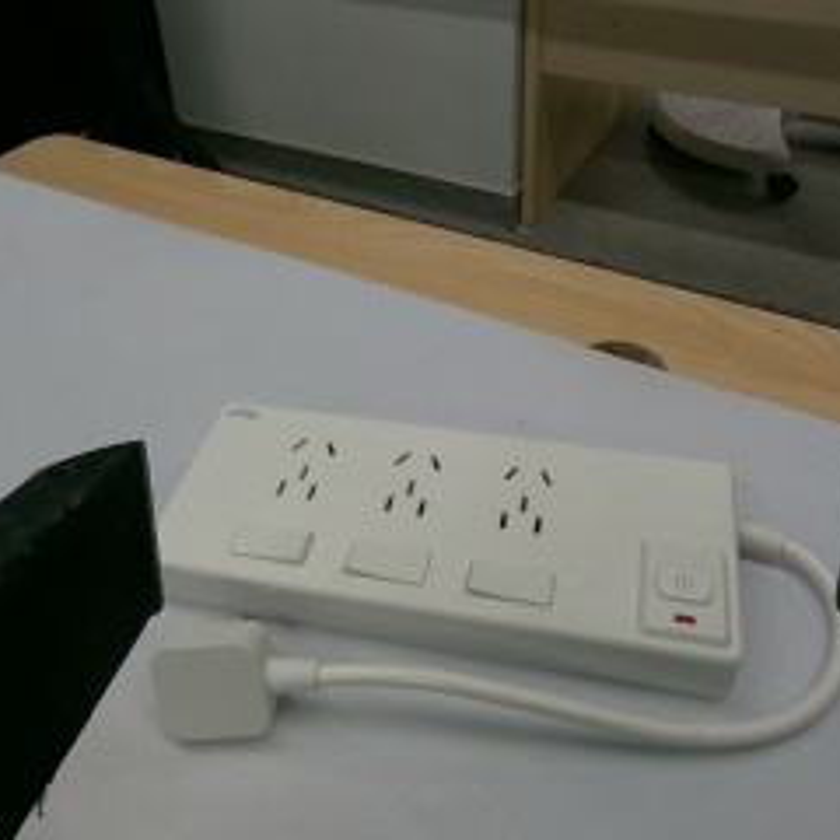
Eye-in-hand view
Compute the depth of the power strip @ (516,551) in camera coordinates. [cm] 27.2
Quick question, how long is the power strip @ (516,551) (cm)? 21.1
